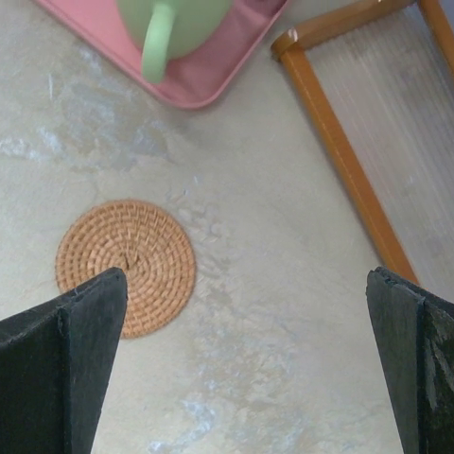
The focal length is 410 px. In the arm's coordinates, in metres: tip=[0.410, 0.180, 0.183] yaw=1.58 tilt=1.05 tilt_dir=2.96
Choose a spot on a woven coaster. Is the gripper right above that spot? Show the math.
Woven coaster: at (127, 235)
Spot straight below the gripper: (177, 280)
Gap right in the picture: about -0.038 m
Gap up in the picture: about 0.032 m
Picture right, in the arm's axes = (cos(yaw), sin(yaw)) = (cos(1.58), sin(1.58)) = (-0.009, 1.000)
Picture up, in the arm's axes = (-sin(yaw), cos(yaw)) = (-1.000, -0.009)
Move = gap right * picture right + gap up * picture up = -0.038 * (-0.009, 1.000) + 0.032 * (-1.000, -0.009) = (-0.032, -0.038) m
Target = tip + move = (0.410, 0.180) + (-0.032, -0.038) = (0.378, 0.142) m
Distance to move = sqrt((-0.032)^2 + (-0.038)^2) = 0.050 m
Lined up (within 0.02 m)? 0.050 >= 0.02, so no
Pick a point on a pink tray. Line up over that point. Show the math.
Pink tray: at (200, 75)
Spot straight below the gripper: (177, 280)
Gap right in the picture: about 0.013 m
Gap up in the picture: about 0.163 m
Picture right, in the arm's axes = (cos(yaw), sin(yaw)) = (cos(1.58), sin(1.58)) = (-0.009, 1.000)
Picture up, in the arm's axes = (-sin(yaw), cos(yaw)) = (-1.000, -0.009)
Move = gap right * picture right + gap up * picture up = 0.013 * (-0.009, 1.000) + 0.163 * (-1.000, -0.009) = (-0.163, 0.012) m
Target = tip + move = (0.410, 0.180) + (-0.163, 0.012) = (0.247, 0.192) m
Distance to move = sqrt((-0.163)^2 + 0.012^2) = 0.163 m
Lined up already (within 0.02 m)? 0.163 >= 0.02, so no
